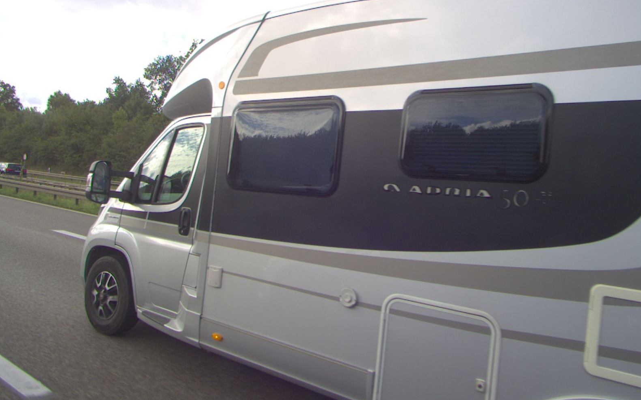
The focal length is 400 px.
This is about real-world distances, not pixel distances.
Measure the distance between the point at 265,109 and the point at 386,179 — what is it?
121cm

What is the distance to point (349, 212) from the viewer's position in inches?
95.4

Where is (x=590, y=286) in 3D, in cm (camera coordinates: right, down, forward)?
(121, 37, 177)

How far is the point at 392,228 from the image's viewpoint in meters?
2.21

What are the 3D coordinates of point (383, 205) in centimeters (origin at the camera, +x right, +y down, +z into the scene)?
(37, 3, 230)

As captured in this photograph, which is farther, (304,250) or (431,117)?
(304,250)

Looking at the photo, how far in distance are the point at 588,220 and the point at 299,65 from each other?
187 centimetres

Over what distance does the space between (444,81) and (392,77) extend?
0.99 feet

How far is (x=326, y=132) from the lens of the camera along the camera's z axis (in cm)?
252

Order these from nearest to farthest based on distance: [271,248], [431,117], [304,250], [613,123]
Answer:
[613,123], [431,117], [304,250], [271,248]

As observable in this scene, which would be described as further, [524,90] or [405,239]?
[405,239]

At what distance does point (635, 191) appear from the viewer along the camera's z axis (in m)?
1.70

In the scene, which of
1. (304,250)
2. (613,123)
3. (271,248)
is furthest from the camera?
(271,248)

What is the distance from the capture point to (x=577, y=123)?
190cm

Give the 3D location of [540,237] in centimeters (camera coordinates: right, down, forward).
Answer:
(104, 17, 188)

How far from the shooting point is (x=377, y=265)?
226cm

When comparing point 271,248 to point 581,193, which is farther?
point 271,248

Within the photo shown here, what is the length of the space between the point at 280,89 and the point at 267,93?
5.2 inches

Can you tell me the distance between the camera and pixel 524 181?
6.29 feet

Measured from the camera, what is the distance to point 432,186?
7.32ft

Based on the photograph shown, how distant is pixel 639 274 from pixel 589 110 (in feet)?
2.44

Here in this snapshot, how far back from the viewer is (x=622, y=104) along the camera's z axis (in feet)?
5.91

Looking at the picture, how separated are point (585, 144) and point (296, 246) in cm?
166
